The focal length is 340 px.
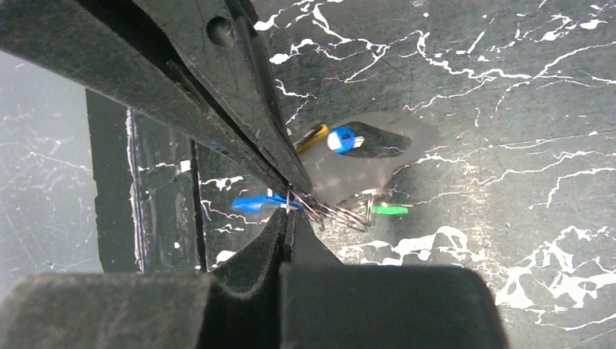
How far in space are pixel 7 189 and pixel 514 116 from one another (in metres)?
0.523

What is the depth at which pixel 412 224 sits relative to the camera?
251mm

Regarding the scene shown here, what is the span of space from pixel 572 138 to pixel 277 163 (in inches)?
7.95

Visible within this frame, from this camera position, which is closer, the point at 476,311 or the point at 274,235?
the point at 476,311

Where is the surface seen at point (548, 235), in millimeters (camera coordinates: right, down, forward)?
(158, 40, 224)

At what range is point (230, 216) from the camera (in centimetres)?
30.0

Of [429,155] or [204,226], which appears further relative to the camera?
[204,226]

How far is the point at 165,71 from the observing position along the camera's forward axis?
0.105 meters

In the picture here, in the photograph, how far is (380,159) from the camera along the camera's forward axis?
258mm

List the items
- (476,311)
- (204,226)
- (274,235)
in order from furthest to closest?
(204,226)
(274,235)
(476,311)

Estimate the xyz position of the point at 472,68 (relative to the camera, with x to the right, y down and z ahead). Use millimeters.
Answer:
(115, -74, 240)

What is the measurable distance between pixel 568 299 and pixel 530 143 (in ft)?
0.340

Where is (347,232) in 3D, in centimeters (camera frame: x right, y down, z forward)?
(3.1, 4.5, 26.7)

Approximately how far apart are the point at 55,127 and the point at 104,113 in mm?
74

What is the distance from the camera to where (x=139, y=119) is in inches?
13.24

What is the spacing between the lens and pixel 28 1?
0.244 ft

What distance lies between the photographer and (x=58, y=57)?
87 mm

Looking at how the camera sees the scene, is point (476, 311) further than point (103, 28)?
No

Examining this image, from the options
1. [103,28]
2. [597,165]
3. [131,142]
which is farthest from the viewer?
[131,142]

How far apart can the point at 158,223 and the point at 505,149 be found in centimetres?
29.9

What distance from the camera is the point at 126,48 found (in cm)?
9.4

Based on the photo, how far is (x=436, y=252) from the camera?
0.806ft
